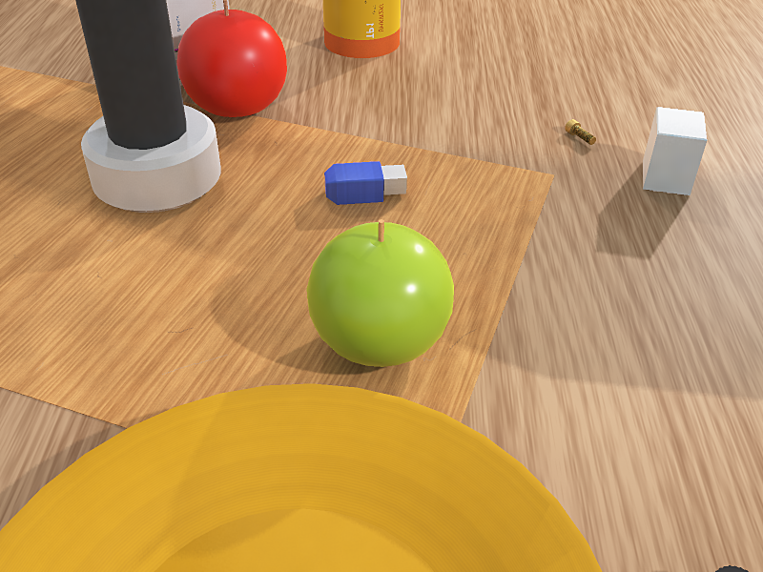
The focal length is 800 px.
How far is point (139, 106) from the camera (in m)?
0.44
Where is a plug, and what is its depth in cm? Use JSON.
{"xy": [363, 182], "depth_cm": 46.7}
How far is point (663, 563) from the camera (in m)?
0.30
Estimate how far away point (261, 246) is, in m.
0.45
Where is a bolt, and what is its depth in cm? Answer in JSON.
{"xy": [579, 132], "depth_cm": 53.4}
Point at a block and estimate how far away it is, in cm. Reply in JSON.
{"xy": [673, 151], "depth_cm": 47.1}
